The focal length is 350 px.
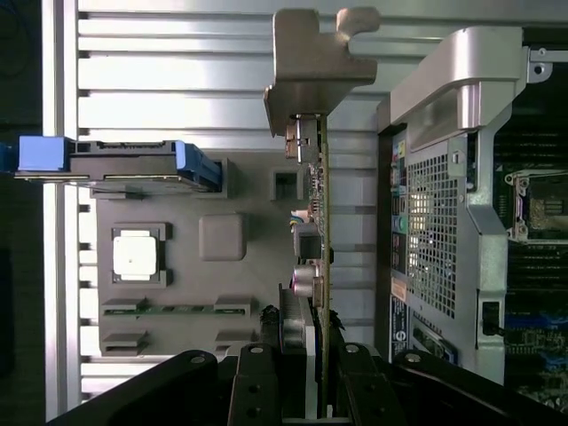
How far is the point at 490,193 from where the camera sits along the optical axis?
214 mm

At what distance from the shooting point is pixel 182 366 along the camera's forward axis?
96 mm

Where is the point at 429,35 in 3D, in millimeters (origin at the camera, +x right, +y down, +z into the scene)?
(153, -191, 362)

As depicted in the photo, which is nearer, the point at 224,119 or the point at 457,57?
the point at 457,57

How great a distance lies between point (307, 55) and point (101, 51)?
354 mm

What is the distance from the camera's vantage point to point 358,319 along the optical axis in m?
0.367

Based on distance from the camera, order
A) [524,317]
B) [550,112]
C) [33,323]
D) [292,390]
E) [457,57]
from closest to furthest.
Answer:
[292,390]
[457,57]
[550,112]
[524,317]
[33,323]

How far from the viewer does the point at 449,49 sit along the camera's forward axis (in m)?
0.207

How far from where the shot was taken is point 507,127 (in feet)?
1.135

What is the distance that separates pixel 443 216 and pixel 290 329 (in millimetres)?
167

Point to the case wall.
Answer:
(445, 177)

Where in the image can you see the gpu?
[320,204]

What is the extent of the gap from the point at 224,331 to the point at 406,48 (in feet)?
1.146

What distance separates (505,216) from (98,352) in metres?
0.444

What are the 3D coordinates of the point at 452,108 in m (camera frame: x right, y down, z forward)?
(0.109, -0.070, 0.223)

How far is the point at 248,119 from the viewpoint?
36.3cm

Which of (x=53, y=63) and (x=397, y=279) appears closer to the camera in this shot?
(x=397, y=279)

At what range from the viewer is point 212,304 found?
1.172ft

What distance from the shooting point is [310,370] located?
0.113 m
